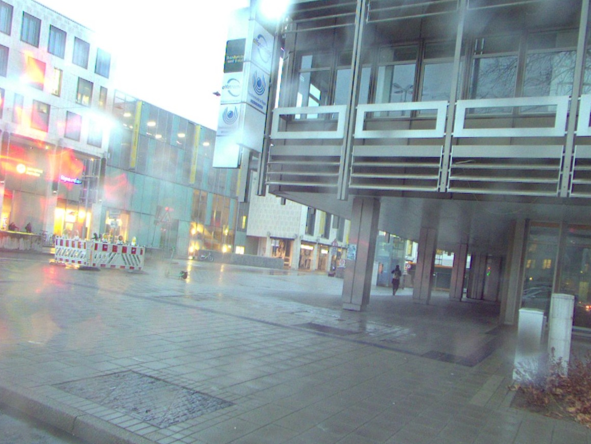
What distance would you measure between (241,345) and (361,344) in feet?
7.83

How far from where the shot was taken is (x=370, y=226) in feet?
46.2

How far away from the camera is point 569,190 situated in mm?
10634

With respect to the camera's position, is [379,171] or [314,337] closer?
[314,337]

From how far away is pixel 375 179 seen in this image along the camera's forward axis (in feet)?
44.9

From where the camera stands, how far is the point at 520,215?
1466 cm

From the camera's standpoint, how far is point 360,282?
14.0 metres

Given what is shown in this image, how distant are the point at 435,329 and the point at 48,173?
49884mm

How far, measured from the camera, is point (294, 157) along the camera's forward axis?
49.1 ft

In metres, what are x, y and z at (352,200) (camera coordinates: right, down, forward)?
(1.70, -0.59, 15.18)

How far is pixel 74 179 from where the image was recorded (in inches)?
2025

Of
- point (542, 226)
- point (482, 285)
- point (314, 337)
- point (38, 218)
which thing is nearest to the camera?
point (314, 337)

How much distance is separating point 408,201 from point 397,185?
31.4 inches

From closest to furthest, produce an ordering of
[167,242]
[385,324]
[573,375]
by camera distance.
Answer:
[573,375] → [385,324] → [167,242]

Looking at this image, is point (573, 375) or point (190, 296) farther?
point (190, 296)

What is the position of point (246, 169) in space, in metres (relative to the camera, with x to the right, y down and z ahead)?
(-1.56, -1.61, 16.50)

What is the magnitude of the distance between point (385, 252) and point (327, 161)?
97.4 ft

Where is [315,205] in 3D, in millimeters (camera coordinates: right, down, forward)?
(695, -540, 17619)

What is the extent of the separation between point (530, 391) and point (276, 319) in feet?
20.0

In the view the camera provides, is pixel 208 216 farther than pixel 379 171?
Yes

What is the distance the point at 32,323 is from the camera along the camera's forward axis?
24.4 ft

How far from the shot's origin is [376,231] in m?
14.4

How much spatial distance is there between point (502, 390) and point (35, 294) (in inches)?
365
